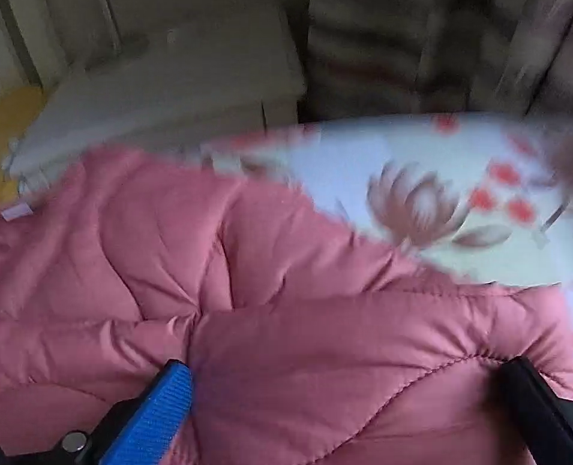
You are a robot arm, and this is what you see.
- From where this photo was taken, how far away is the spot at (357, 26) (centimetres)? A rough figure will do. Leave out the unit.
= 50
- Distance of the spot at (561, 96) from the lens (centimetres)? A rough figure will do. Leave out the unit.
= 20
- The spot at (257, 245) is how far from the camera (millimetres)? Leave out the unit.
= 132
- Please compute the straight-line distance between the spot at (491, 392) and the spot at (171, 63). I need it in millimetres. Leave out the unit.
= 684
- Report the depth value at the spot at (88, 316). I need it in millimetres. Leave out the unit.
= 122
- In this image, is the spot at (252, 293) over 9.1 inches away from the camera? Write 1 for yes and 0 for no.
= 0
